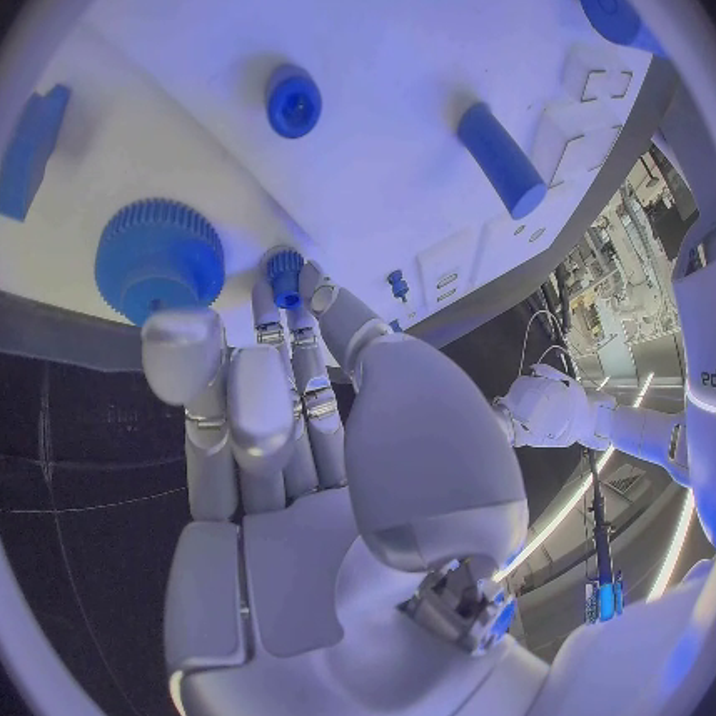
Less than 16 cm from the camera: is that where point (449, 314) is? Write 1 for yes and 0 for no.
0

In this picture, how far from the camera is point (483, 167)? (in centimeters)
Roughly 6.6 cm from the viewpoint.

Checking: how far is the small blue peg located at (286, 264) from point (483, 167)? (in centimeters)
10.0 cm or so.

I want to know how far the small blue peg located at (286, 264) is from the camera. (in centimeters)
Approximately 11.4 cm.

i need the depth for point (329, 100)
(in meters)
Looks like 0.052 m.

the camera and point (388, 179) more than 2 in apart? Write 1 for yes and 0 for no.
1

